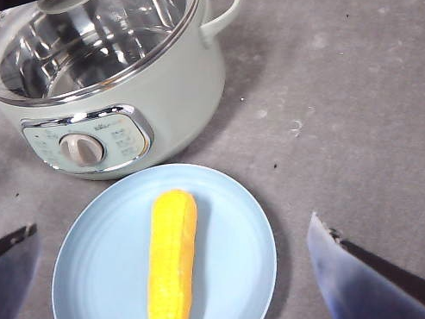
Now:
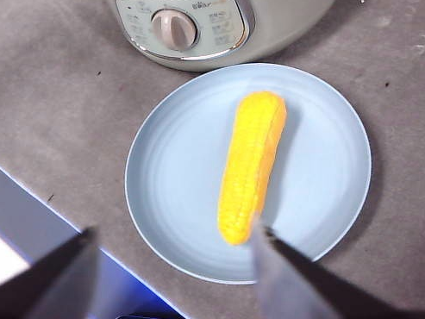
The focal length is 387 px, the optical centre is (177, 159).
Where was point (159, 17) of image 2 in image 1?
[65, 141]
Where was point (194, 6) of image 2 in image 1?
[96, 128]
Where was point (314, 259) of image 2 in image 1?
out of view
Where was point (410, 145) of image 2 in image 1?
[305, 216]
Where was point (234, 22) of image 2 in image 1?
[135, 136]
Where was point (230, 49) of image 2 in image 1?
[136, 158]
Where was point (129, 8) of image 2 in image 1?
[37, 136]
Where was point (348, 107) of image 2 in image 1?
[247, 194]
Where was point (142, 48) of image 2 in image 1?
[55, 168]
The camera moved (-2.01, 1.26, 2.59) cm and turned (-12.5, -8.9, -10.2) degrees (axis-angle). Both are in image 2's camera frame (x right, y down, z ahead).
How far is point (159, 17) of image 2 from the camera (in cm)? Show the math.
Match in image 1: (65, 141)
Lens distortion: small
Without the rotation = (65, 141) rotated by (12.5, 8.9, 10.2) degrees = (137, 42)
Shift in y = 42 - 17 = 25 px
Pixels from centre = 42 - 159 = -117 px
Depth = (focal length * move down - pixels from centre * move ahead) / shift = (387 * 1.26 - (-117) * 2.59) / 25 = (487.62 - (-303.03)) / 25 = 790.65 / 25 = 31.6 cm
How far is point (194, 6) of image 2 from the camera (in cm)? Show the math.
Match in image 1: (96, 128)
Lens distortion: small
Without the rotation = (96, 128) rotated by (12.5, 8.9, 10.2) degrees = (169, 33)
Shift in y = 33 - 6 = 27 px
Pixels from centre = 33 - 159 = -126 px
Depth = (focal length * move down - pixels from centre * move ahead) / shift = (387 * 1.26 - (-126) * 2.59) / 27 = (487.62 - (-326.34)) / 27 = 813.96 / 27 = 30.1 cm
